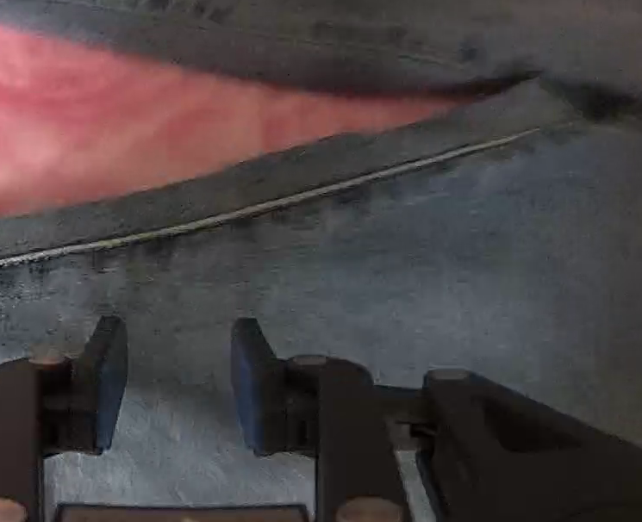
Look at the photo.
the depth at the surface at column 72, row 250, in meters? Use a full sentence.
In this image, the depth of the surface at column 72, row 250 is roughly 0.161 m.
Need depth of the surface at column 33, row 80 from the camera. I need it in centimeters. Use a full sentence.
The z-distance from the camera to the surface at column 33, row 80 is 18.1 cm.
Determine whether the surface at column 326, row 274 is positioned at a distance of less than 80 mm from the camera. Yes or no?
No
